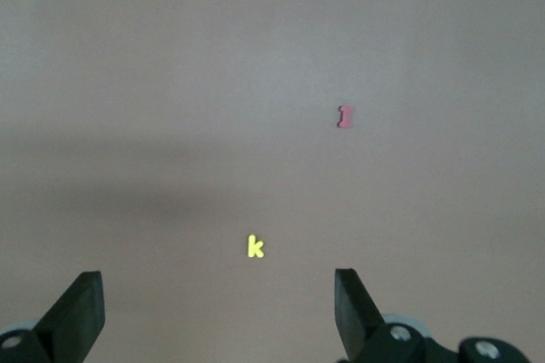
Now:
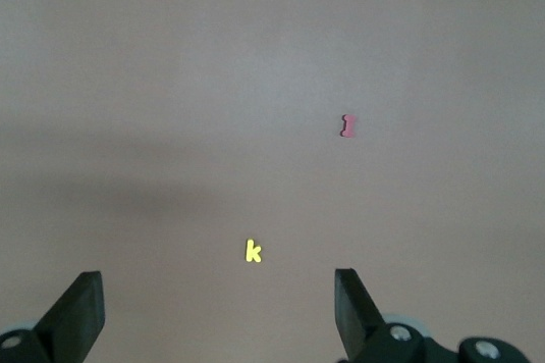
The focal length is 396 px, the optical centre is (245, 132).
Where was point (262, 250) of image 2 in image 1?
[264, 245]
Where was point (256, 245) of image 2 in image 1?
[257, 240]
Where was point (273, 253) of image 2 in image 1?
[275, 248]
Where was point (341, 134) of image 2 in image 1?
[338, 125]
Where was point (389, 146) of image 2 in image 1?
[388, 136]
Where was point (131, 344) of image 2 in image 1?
[138, 342]
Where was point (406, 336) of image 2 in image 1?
on the gripper
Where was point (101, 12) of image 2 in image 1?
[93, 16]
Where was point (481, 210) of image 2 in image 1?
[486, 197]
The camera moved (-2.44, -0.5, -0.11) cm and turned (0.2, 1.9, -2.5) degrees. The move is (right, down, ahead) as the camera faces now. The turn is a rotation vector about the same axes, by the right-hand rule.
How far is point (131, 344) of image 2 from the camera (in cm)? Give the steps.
Match in image 1: (138, 342)
Lens distortion: small
With the camera's turn undone = (138, 342) rotated by (-0.2, -1.9, 2.5) degrees = (114, 341)
Shift in x = 114 − 131 = -17 px
Pixels from centre = 114 − 245 = -131 px
Depth = (focal length × move right − pixels from centre × move ahead) / shift = (396 × (-2.44) − (-131) × (-0.11)) / (-17) = (-966.24 − 14.41) / (-17) = -980.65 / (-17) = 57.7 cm
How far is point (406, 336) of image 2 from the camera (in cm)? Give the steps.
Match in image 1: it moves with the camera, so can't triangulate
Depth ≈ 10.1 cm
